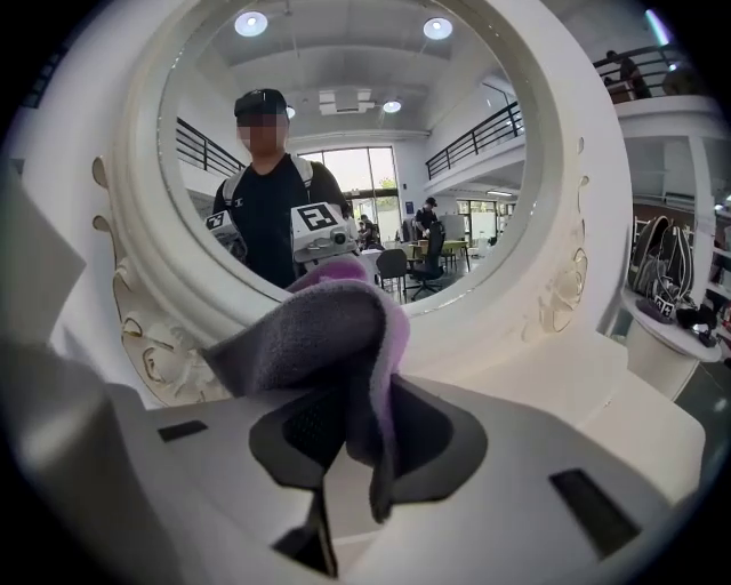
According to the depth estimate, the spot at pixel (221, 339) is 10.1 centimeters from the camera.
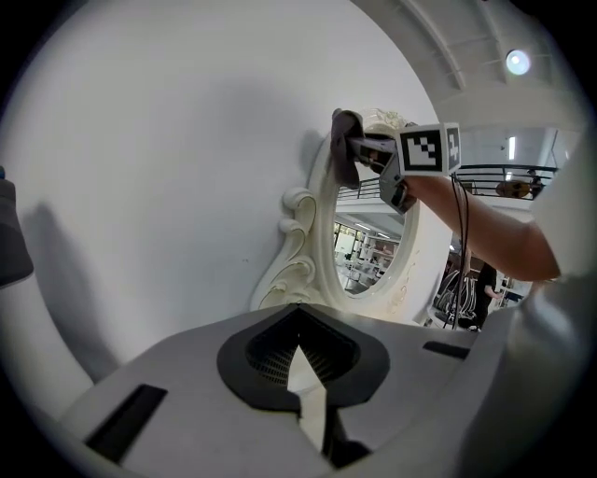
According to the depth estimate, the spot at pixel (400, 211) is 22.5 centimeters from the camera.
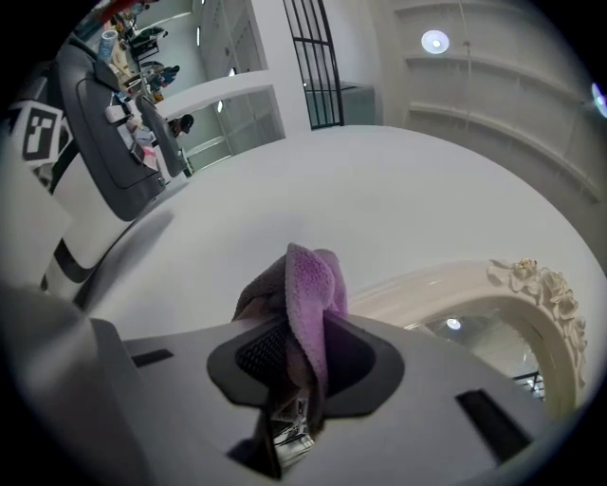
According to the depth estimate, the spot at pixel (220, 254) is 26.3 centimeters from the camera.
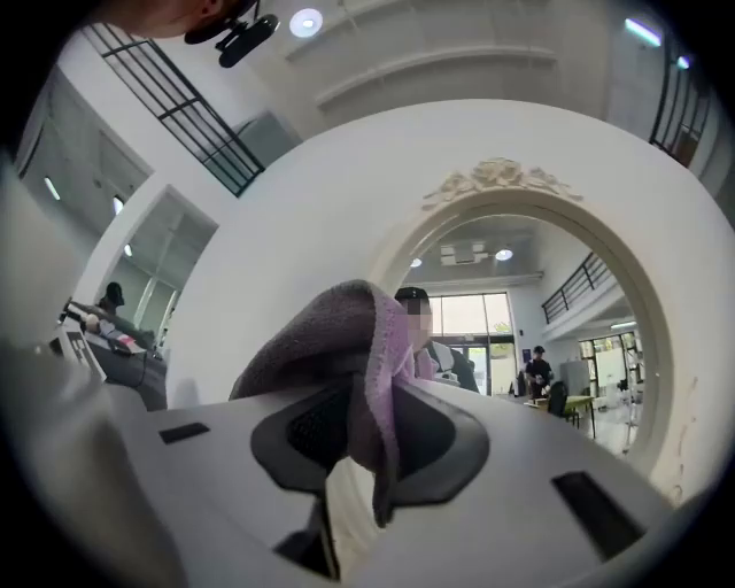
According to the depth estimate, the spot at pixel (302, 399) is 6.9 centimeters from the camera.
